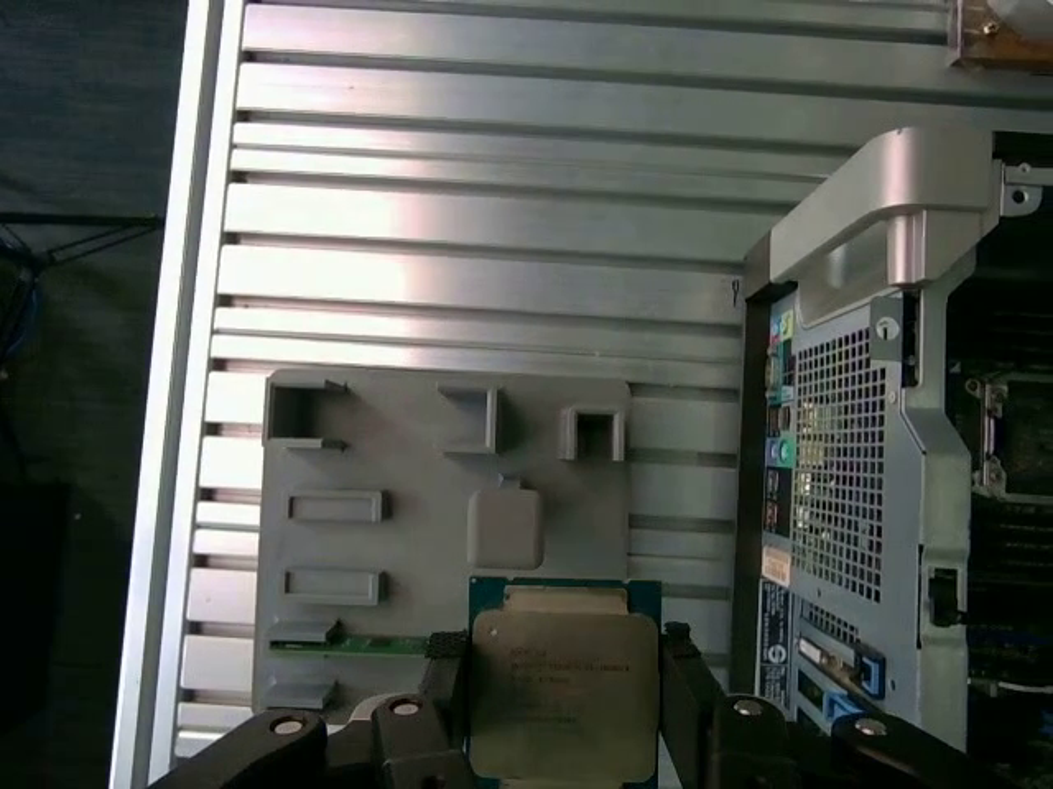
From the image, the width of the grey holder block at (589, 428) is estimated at 3.5 centimeters.
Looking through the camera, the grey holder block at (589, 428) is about 38.0 centimeters away.
